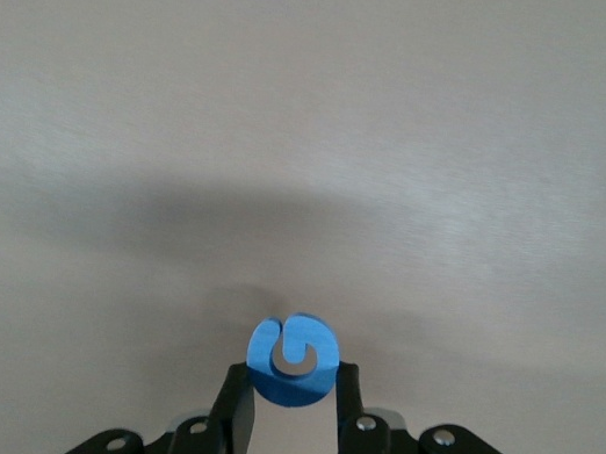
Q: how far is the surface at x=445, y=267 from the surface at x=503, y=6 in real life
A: The actual distance between the surface at x=503, y=6 and the surface at x=445, y=267 is close to 12.5 centimeters.
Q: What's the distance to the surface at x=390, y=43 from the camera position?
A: In this image, the depth of the surface at x=390, y=43 is roughly 20.7 centimeters.
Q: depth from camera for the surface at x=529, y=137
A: From the lens, the surface at x=529, y=137 is about 20.4 centimeters away.
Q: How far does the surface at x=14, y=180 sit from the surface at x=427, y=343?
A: Going straight from the surface at x=427, y=343 to the surface at x=14, y=180 covers 21.3 centimeters.
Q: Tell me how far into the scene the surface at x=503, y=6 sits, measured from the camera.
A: In this image, the depth of the surface at x=503, y=6 is roughly 20.3 centimeters.
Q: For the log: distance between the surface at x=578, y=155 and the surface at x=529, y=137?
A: The distance of the surface at x=578, y=155 from the surface at x=529, y=137 is about 2.4 centimeters.
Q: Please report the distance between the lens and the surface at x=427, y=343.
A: The distance between the lens and the surface at x=427, y=343 is 21.0 centimeters.
